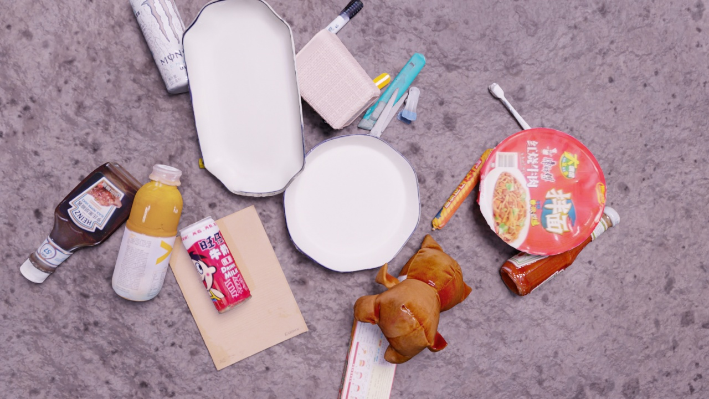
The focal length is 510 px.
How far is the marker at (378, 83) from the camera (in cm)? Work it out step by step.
Opposite edges: (386, 72), (340, 128)
Physical size across the view ≈ 11.1 cm
Apparent size = √((386 − 340)² + (128 − 72)²) = 72 px
Depth = focal length × physical size / apparent size = 510 × 11.1 / 72 = 78.6 cm
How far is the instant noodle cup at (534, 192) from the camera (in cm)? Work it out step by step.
Opposite edges: (477, 196), (606, 196)
Physical size across the view ≈ 19.9 cm
Apparent size = 606 − 477 = 129 px
Depth = focal length × physical size / apparent size = 510 × 19.9 / 129 = 78.7 cm
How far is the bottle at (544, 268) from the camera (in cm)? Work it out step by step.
Opposite edges: (505, 285), (616, 211)
Physical size across the view ≈ 21.3 cm
Apparent size = √((616 − 505)² + (285 − 211)²) = 133 px
Depth = focal length × physical size / apparent size = 510 × 21.3 / 133 = 81.7 cm
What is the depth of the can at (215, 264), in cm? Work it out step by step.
Opposite edges: (193, 223), (235, 306)
Physical size across the view ≈ 13.4 cm
Apparent size = √((235 − 193)² + (306 − 223)²) = 93 px
Depth = focal length × physical size / apparent size = 510 × 13.4 / 93 = 73.5 cm
